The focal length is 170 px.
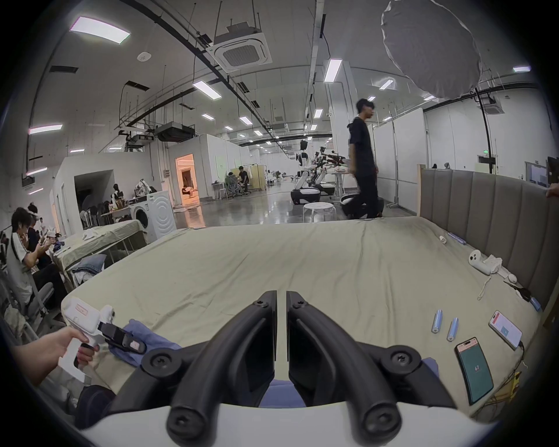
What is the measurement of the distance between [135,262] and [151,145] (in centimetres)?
818.5

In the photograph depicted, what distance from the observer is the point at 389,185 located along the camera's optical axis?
3176 mm

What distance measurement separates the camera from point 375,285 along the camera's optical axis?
416 mm

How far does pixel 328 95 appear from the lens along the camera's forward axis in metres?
4.87

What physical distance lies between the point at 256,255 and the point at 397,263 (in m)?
0.57

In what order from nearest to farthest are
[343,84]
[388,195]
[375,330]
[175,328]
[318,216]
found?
[375,330] < [175,328] < [318,216] < [388,195] < [343,84]

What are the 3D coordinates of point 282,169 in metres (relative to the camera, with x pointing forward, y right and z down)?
(7.373, 0.126, -2.481)

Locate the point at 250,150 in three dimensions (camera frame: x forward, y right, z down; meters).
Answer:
(7.703, -1.462, -3.640)

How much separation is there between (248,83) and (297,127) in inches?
134.17

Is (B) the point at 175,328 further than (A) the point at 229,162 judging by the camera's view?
No

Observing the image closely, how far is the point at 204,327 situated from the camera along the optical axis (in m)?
0.33

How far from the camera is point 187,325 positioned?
0.33 m

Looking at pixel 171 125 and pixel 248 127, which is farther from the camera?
pixel 248 127

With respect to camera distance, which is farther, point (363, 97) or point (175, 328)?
point (363, 97)

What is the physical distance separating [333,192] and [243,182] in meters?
4.16

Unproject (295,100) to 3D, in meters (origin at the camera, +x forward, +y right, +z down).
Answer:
(6.793, 0.821, -6.157)

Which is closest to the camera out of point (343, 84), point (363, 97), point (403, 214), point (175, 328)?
point (175, 328)

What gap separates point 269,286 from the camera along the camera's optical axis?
0.49m

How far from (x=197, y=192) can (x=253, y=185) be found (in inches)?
110.94

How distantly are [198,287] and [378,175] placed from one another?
4.51 metres

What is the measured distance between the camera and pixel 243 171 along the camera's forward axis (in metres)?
7.16

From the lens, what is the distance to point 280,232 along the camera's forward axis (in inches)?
38.03

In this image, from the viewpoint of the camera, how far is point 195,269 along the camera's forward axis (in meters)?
0.61
